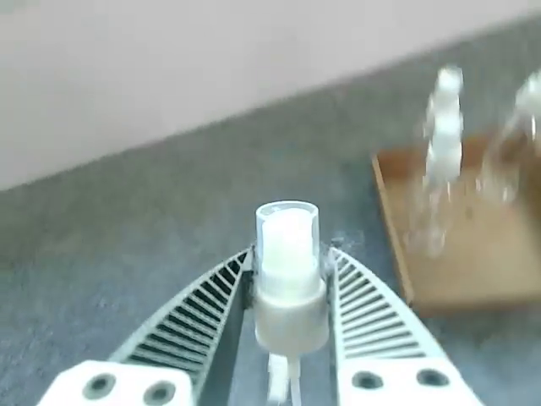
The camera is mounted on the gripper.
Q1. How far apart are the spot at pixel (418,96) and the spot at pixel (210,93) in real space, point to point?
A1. 0.258m.

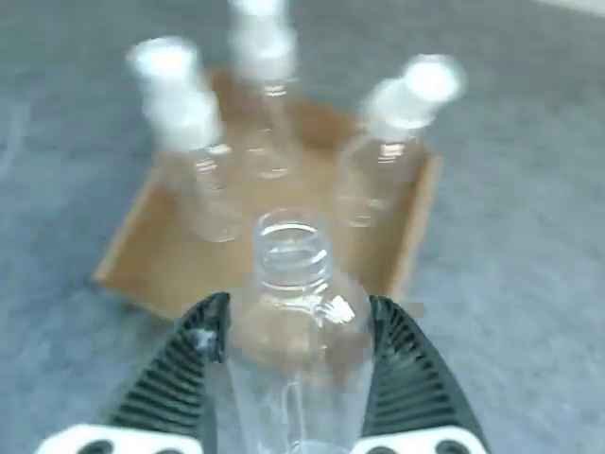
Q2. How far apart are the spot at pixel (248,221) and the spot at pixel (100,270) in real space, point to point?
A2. 0.093m.

